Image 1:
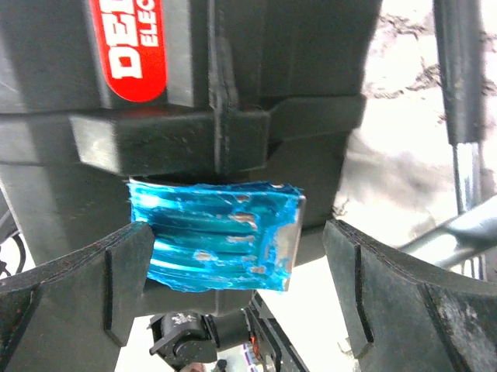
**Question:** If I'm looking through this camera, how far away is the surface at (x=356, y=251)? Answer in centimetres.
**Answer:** around 10.7 centimeters

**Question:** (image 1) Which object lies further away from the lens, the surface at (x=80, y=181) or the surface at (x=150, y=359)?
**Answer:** the surface at (x=150, y=359)

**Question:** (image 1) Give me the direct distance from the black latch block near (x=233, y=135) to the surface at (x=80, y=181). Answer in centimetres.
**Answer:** around 7.6 centimeters

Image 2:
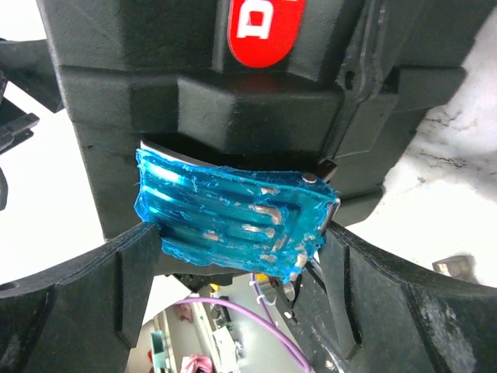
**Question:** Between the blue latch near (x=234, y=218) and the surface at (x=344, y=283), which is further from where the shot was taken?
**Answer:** the blue latch near (x=234, y=218)

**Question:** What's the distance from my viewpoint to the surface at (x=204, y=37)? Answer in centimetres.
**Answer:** around 9.8 centimeters

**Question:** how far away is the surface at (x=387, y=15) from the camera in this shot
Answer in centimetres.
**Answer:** around 9.3 centimeters

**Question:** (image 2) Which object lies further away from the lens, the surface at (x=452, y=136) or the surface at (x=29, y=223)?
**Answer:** the surface at (x=29, y=223)

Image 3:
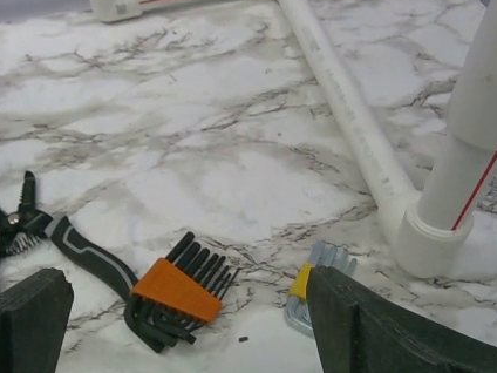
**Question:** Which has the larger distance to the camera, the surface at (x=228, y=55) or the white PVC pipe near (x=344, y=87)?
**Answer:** the surface at (x=228, y=55)

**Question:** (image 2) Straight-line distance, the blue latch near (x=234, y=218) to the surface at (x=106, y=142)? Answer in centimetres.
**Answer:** around 5.8 centimeters

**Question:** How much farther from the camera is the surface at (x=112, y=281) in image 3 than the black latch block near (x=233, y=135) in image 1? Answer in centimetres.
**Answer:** 14.8 centimeters

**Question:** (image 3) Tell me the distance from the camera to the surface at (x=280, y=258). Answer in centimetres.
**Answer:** around 29.4 centimeters

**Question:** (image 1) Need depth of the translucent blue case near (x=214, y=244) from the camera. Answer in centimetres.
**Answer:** around 14.7 centimeters

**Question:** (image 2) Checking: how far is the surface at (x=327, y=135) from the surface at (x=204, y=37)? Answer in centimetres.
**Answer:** around 5.7 centimeters

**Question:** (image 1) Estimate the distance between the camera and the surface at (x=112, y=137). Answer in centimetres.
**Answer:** around 11.8 centimeters

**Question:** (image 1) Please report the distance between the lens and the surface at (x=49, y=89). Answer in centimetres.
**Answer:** around 11.7 centimeters

